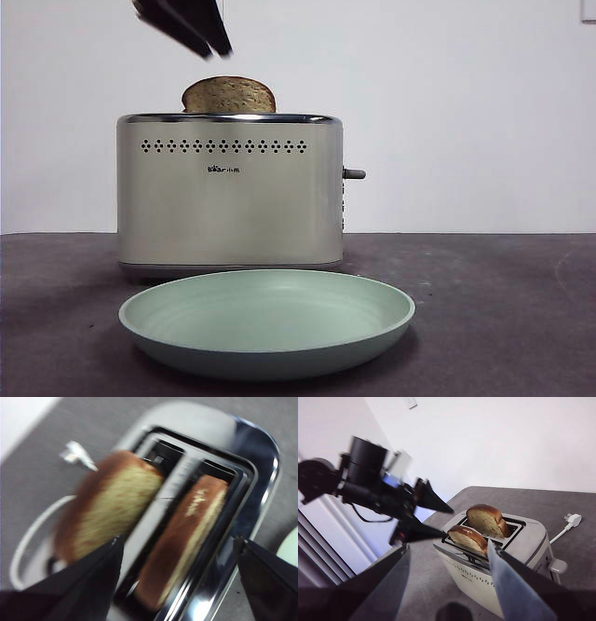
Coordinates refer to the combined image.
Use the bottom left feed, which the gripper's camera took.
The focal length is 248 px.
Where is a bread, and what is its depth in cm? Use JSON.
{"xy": [106, 506], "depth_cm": 20.6}
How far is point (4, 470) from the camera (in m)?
0.525
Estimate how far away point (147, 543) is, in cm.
21.7
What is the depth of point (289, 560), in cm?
34.2
